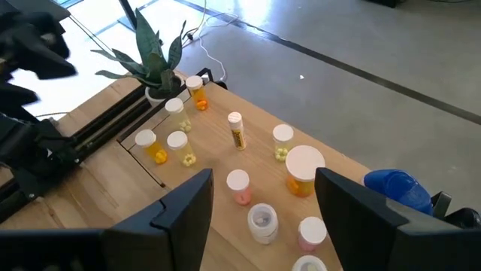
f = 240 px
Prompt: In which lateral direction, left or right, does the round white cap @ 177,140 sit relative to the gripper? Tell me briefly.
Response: Pretty sure it's left.

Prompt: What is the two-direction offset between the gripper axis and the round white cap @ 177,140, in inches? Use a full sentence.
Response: It's 4.0 inches left and 2.6 inches down in the gripper's frame.

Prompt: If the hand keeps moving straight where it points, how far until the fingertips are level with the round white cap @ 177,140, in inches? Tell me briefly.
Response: Looks like 8.3 inches.

